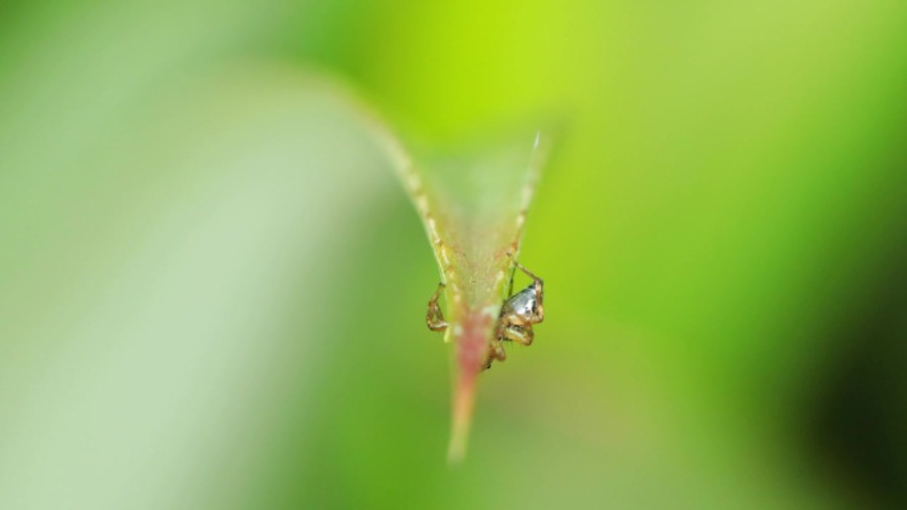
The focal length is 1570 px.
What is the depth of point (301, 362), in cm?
8.4
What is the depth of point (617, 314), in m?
0.106
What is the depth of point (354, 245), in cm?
8.5
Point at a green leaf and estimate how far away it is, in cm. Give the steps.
Pixel: (474, 247)
Endpoints: (455, 459), (484, 149)
Span in pixels = √((484 − 455)² + (459 − 149)²) = 311 px
Physical span ≈ 1.4 cm
Depth = focal length × physical span ÷ span in pixels = 1570 × 1.4 ÷ 311 = 7.1 cm
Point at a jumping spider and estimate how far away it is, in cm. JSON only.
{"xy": [508, 315], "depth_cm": 8.7}
